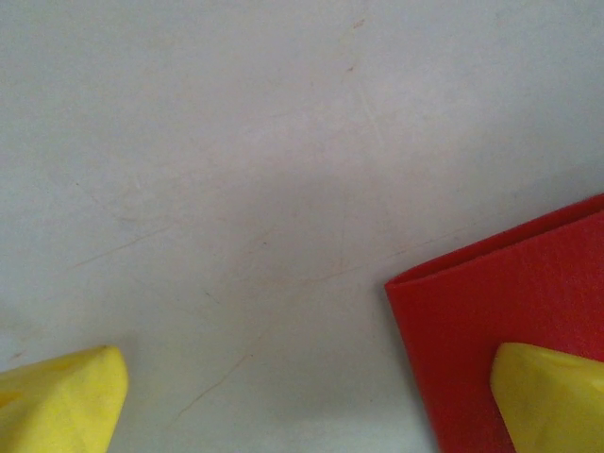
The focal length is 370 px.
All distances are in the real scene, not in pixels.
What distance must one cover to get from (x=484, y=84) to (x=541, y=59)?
0.018 meters

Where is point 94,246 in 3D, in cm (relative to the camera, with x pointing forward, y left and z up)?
(9.7, 5.5, -0.5)

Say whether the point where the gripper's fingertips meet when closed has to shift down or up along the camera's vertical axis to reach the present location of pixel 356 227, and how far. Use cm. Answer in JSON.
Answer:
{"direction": "up", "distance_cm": 3.4}

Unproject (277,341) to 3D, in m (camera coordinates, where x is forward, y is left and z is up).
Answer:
(0.102, 0.007, -0.032)

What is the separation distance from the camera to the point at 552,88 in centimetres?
10.3

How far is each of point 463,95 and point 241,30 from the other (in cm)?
6.3

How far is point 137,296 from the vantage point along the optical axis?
0.323ft

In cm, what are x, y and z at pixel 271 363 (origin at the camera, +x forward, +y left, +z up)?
(10.2, 0.9, -3.8)

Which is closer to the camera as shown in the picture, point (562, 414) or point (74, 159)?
point (562, 414)

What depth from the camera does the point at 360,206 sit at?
10.1cm

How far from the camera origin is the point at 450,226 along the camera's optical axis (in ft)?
0.339

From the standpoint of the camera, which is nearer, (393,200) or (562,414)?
(562,414)

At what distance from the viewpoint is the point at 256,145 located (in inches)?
3.87

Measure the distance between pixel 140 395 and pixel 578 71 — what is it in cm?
15.1

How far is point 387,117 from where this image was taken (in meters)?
0.100

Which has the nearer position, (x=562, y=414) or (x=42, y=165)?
(x=562, y=414)

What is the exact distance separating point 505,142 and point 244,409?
10.4cm

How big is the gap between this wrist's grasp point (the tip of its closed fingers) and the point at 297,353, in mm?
9

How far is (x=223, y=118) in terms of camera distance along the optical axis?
97 millimetres

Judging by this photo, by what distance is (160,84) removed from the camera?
0.096m

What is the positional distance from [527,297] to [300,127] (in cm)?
7.3

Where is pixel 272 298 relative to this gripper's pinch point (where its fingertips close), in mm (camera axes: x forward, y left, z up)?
(7, 10, 15)

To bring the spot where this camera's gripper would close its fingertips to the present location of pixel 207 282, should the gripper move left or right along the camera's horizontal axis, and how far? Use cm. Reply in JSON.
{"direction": "left", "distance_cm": 2.7}

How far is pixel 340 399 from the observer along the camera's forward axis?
0.104 m
